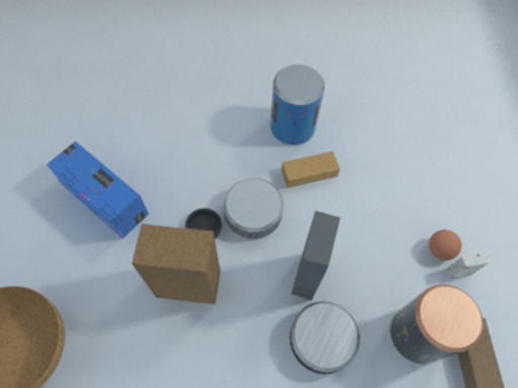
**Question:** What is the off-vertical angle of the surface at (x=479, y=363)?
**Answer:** 90 deg

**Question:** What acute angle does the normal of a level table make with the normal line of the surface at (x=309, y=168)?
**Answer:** 0 deg

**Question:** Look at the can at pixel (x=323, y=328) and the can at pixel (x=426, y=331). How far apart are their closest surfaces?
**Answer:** 1.8 in

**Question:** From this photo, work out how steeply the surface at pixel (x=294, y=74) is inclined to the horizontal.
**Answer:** 0 deg

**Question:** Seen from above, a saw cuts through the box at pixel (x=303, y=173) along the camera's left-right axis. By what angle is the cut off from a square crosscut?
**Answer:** 73 deg

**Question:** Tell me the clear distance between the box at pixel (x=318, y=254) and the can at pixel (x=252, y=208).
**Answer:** 2.0 in

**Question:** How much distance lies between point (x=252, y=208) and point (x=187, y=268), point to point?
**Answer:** 7.0 in

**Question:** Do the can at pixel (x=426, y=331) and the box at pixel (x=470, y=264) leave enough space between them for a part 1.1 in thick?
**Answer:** yes

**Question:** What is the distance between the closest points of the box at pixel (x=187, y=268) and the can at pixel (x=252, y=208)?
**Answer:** 2.2 in

